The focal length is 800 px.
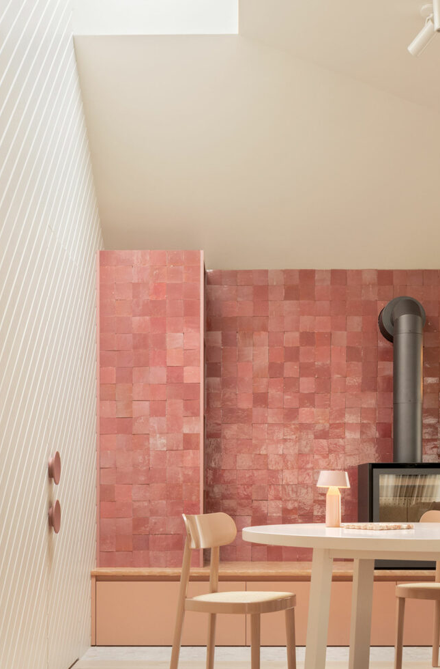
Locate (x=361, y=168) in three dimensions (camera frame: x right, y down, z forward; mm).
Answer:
(857, -1008, 4864)

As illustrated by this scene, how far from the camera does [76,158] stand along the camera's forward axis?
445 centimetres

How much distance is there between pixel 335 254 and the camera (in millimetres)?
5494

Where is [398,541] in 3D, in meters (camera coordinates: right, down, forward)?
(0.58, 0.67, 2.58)

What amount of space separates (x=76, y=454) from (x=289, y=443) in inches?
67.3

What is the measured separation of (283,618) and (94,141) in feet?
9.94

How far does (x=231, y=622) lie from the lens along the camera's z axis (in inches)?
182

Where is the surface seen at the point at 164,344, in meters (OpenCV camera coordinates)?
(-0.35, 0.06, 5.08)

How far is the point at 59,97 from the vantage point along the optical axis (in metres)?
4.00

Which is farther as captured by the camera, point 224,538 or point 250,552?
point 250,552

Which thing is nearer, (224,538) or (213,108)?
(224,538)

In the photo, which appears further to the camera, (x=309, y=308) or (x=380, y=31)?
(x=309, y=308)

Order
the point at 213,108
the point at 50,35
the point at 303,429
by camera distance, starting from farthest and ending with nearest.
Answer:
the point at 303,429, the point at 213,108, the point at 50,35

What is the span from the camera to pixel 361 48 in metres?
4.08

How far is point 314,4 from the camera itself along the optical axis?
12.8ft

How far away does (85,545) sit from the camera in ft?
15.0

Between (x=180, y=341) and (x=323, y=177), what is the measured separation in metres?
1.35

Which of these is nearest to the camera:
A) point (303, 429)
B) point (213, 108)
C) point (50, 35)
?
point (50, 35)

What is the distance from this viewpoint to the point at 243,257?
18.1 ft

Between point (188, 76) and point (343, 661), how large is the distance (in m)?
3.29

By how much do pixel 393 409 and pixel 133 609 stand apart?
2138 millimetres

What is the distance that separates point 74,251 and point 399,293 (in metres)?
2.39

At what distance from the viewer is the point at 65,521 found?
4.00 metres
